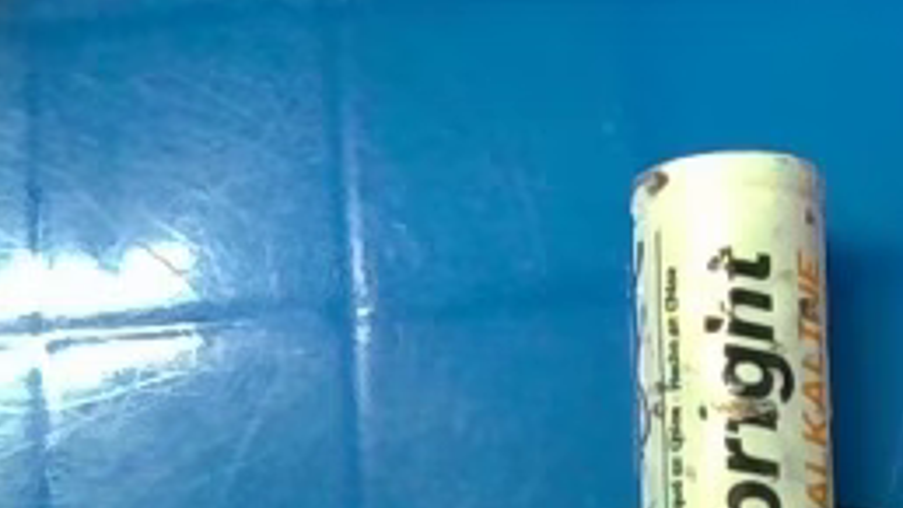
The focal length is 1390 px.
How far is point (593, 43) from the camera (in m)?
0.115
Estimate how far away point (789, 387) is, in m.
0.095
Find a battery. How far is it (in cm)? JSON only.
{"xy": [729, 239], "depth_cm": 9.6}
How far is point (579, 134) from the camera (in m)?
0.113
